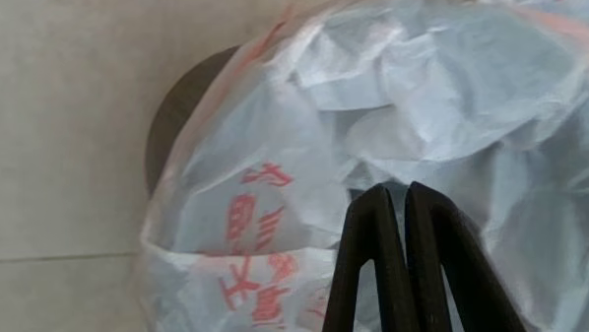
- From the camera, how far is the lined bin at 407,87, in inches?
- About 11 in from the camera.
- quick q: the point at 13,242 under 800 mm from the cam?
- Yes.
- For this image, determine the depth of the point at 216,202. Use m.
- That's 0.25 m.
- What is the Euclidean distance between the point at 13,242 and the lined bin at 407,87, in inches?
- Somewhere around 14 in.
